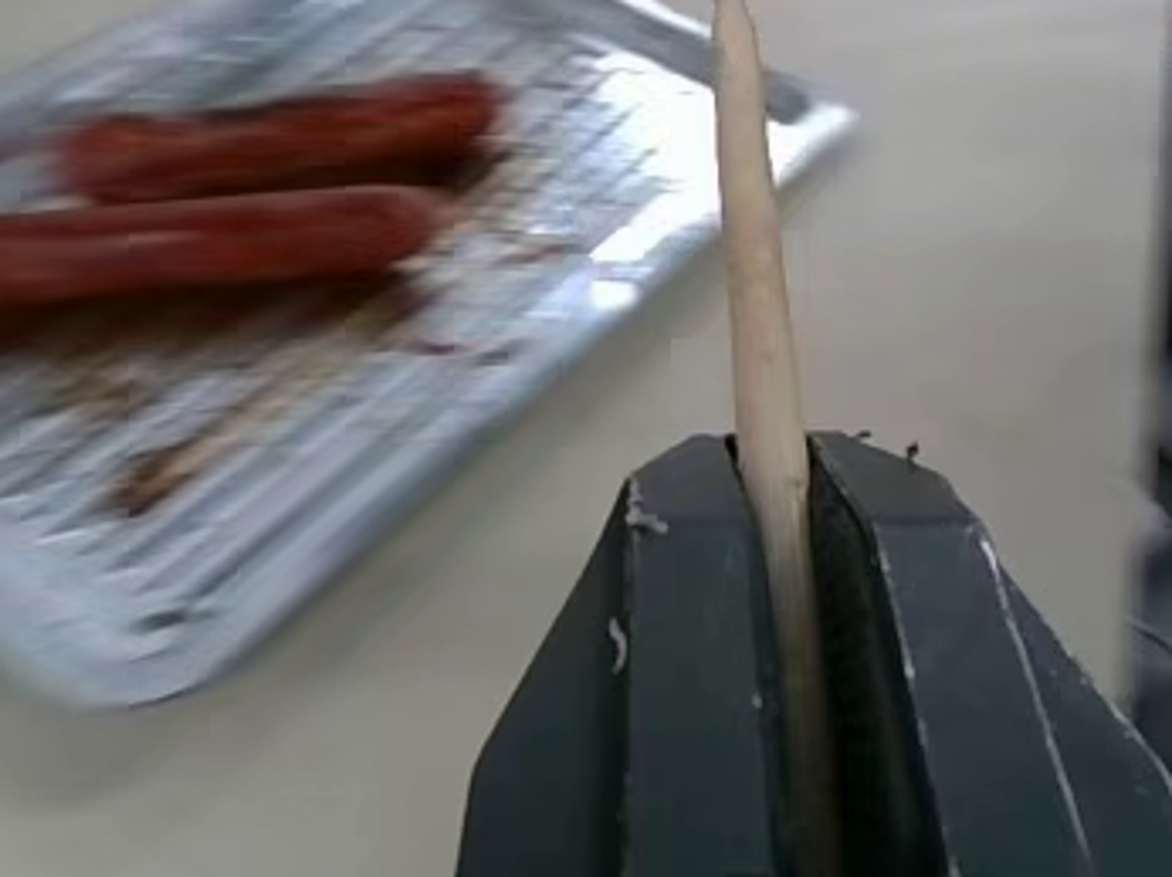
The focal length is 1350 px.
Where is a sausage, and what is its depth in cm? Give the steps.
Position in the image: (411, 123)
Edges: (55, 174), (496, 118)
Size in pixels = sqrt((496 - 55)**2 + (174 - 118)**2) = 445 px
Actual size ~ 8.9 cm
Distance from the camera = focal length * actual size / size in pixels = 1350 * 8.9 / 445 = 27.0 cm
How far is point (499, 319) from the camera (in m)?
0.253
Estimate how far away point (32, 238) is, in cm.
23.3
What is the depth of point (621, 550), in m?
0.079
